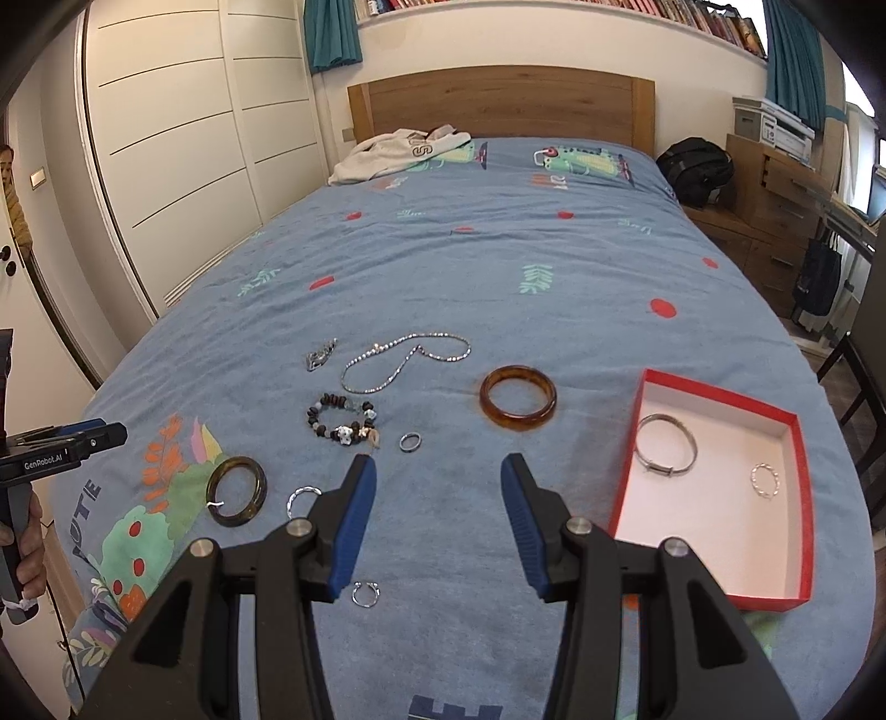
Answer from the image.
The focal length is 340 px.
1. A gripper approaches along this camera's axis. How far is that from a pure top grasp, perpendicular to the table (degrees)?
48
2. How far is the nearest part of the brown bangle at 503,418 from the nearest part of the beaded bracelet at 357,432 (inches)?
4
